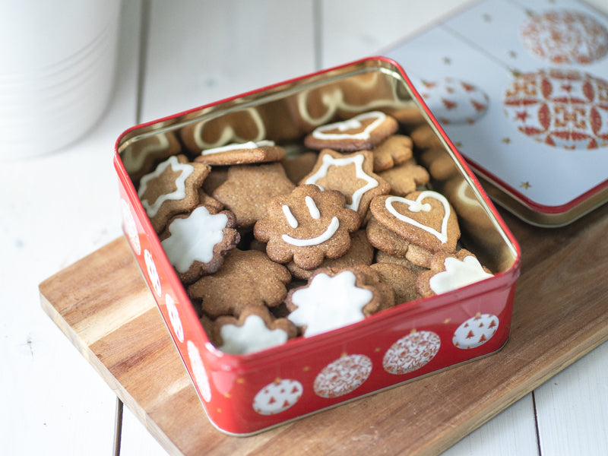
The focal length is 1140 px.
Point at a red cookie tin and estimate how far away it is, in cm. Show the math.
Position in the image: (348, 346)
Opposite edges: (175, 115), (436, 370)
Size in the image = √((436 − 175)² + (370 − 115)²) = 365 px
Real size ≈ 19.6 cm
Distance from the camera = focal length × real size ÷ size in the image = 1140 × 19.6 ÷ 365 = 61.2 cm
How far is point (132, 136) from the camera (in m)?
0.658
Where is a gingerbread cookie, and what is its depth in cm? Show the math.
Position in the image: (306, 226)
Opposite edges: (254, 235), (358, 218)
Size in the image = √((358 − 254)² + (235 − 218)²) = 105 px
Real size ≈ 5.9 cm
Distance from the camera = focal length × real size ÷ size in the image = 1140 × 5.9 ÷ 105 = 64.1 cm
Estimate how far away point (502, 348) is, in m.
0.639
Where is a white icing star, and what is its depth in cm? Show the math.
Position in the image: (329, 303)
Opposite edges: (288, 318), (368, 289)
Size in the image = √((368 − 288)² + (318 − 289)²) = 85 px
Real size ≈ 4.5 cm
Distance from the camera = focal length × real size ÷ size in the image = 1140 × 4.5 ÷ 85 = 60.4 cm
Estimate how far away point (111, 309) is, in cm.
66.3
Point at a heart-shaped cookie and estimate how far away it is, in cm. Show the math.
Position in the image: (419, 219)
Opposite edges: (372, 201), (460, 234)
Size in the image = √((460 − 372)² + (234 − 201)²) = 94 px
Real size ≈ 5.4 cm
Distance from the camera = focal length × real size ÷ size in the image = 1140 × 5.4 ÷ 94 = 65.5 cm
